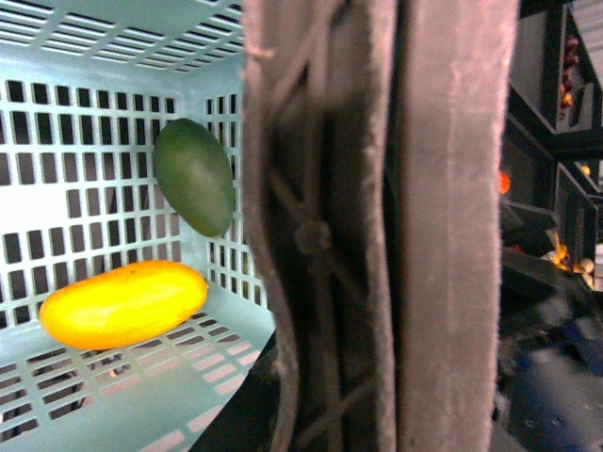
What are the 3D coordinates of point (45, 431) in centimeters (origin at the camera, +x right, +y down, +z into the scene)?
(-14.4, 11.3, 21.0)

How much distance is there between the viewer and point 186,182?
11.00 inches

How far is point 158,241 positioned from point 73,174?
0.272 ft

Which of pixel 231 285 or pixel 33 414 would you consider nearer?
pixel 33 414

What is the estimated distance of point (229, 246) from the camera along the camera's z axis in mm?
324

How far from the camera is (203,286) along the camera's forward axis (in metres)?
0.319

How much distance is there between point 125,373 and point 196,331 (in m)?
0.063

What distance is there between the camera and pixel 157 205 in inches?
12.57

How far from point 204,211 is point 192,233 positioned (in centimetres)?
6.1

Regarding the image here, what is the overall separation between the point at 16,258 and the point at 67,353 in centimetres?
7.8

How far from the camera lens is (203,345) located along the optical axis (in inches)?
11.35

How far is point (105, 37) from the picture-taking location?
0.708ft

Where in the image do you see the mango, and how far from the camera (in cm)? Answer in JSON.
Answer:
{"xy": [123, 303], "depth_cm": 26.9}

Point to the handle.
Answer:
[377, 227]

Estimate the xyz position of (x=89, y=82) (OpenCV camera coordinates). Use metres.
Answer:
(-0.154, -0.109, 0.272)

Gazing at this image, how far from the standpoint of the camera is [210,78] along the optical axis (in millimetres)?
300

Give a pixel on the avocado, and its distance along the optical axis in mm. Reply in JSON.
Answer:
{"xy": [195, 175], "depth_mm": 278}

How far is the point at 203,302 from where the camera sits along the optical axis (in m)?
0.319
